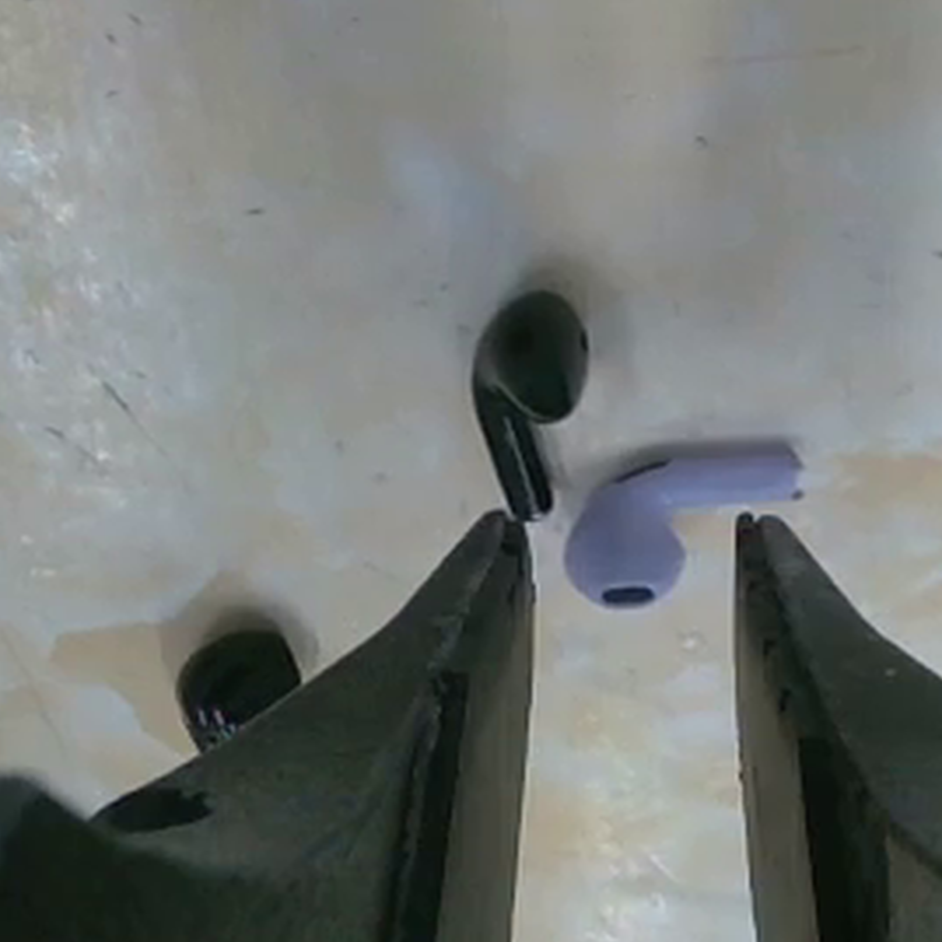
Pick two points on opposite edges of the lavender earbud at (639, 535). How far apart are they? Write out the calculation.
True span ≈ 3.0 cm
Edges: (574, 585), (753, 450)
Apparent span = √((753 - 574)² + (585 - 450)²) = 224 px
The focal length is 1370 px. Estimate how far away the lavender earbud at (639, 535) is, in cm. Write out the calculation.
Distance from the camera = focal length × true span / apparent span = 1370 × 3.0 / 224 = 18.3 cm
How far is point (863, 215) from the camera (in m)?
0.166
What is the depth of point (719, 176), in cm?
16.4
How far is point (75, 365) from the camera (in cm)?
17.2
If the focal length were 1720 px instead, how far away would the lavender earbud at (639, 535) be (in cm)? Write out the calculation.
Distance from the camera = focal length × true span / apparent span = 1720 × 3.0 / 224 = 23.0 cm
